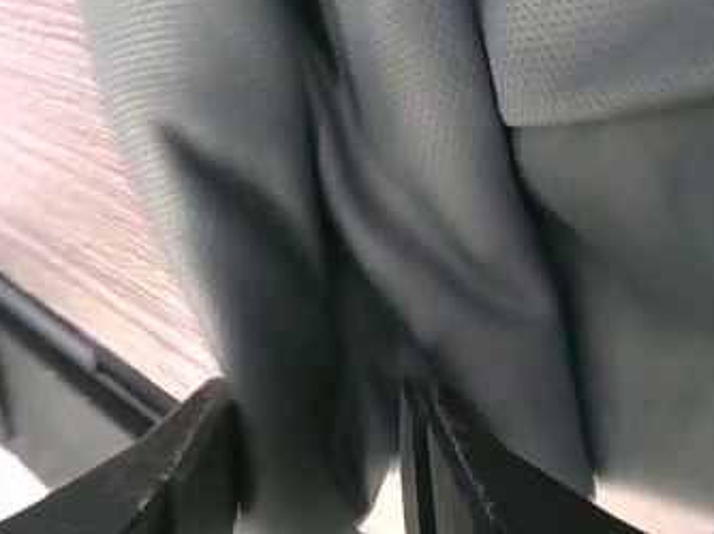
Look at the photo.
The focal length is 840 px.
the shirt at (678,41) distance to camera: 4in
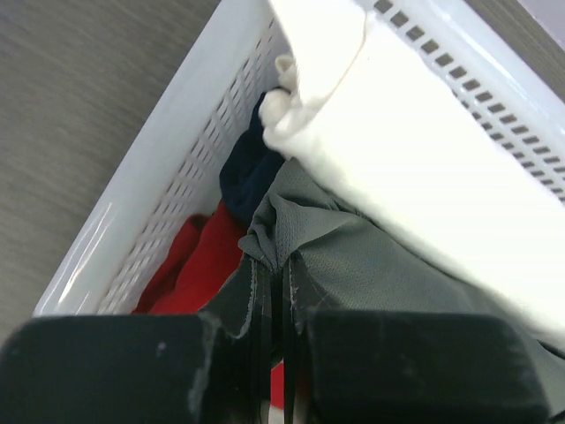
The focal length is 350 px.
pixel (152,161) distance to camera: 5in
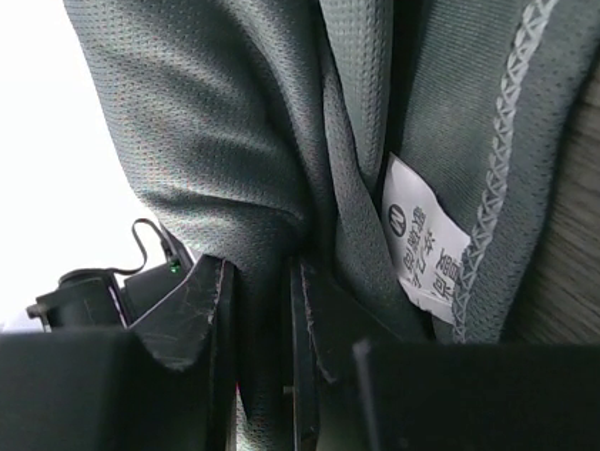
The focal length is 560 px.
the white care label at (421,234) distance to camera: 4in
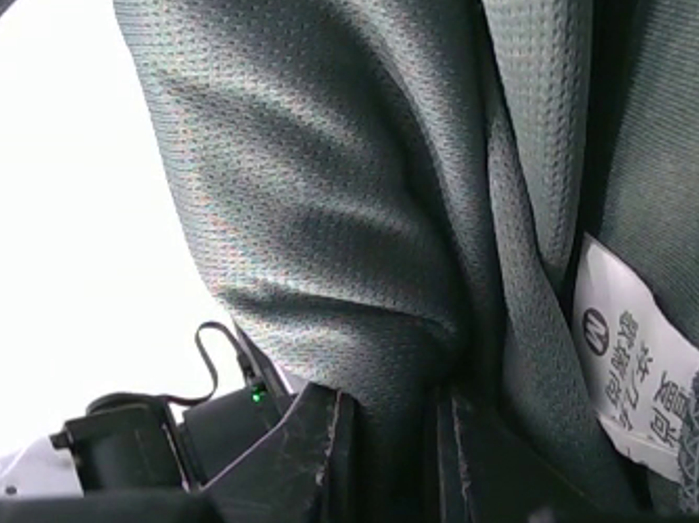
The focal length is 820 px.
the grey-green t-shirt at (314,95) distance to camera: 4in
